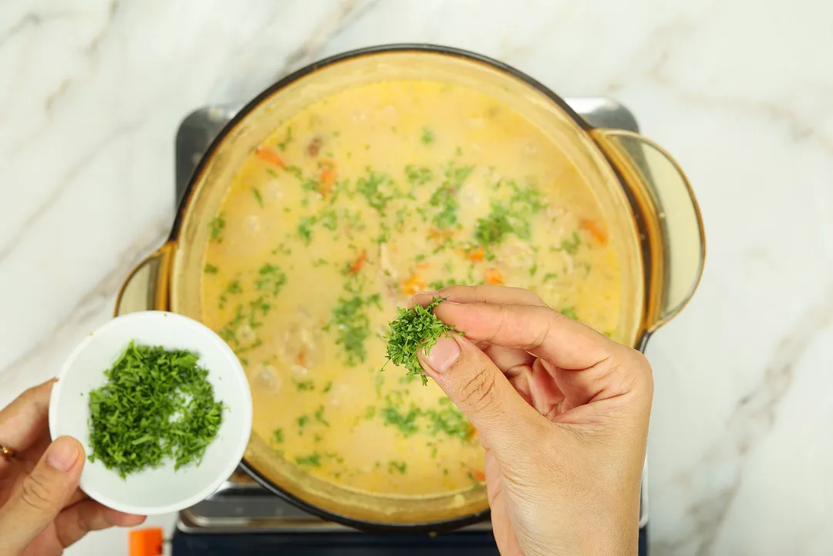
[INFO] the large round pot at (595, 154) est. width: 9.5 inches
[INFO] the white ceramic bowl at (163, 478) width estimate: 3.7 inches
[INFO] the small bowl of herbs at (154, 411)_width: 3.7 inches
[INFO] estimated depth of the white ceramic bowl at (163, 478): 16.0 inches
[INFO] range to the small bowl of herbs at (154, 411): 16.1 inches
